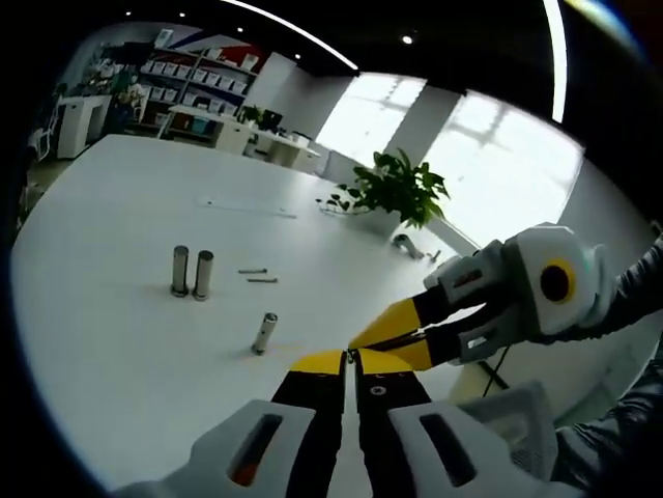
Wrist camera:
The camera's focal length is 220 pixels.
Order the surface at <189, 139> and the surface at <225, 204> by distance to the camera: which is closest?
surface at <225, 204>
Of the surface at <239, 254> and the surface at <404, 188>, is the latter farther from the camera? Answer yes or no.
Yes.
depth from camera for the surface at <456, 415>
(in mm) A rough figure will do. Just the number.
48
